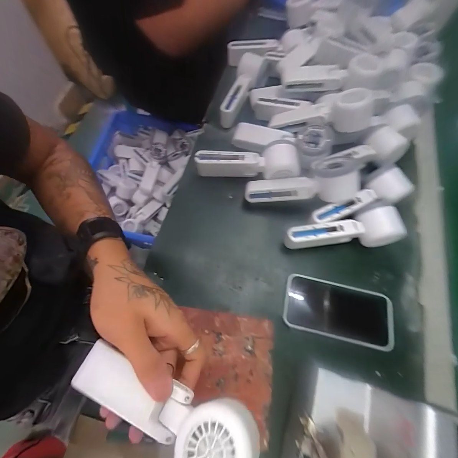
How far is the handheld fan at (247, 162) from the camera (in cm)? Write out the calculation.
Edge pixels: (195, 166), (299, 159)
Actual span ≈ 17.4 cm
Apparent span = √((299 - 195)² + (166 - 159)²) = 104 px
Focal length ≈ 240 px
Depth = focal length × actual span / apparent span = 240 × 17.4 / 104 = 40.2 cm
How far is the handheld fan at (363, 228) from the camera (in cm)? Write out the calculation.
Edge pixels: (287, 248), (403, 221)
Actual span ≈ 17.6 cm
Apparent span = √((403 - 287)² + (248 - 221)²) = 119 px
Depth = focal length × actual span / apparent span = 240 × 17.6 / 119 = 35.5 cm
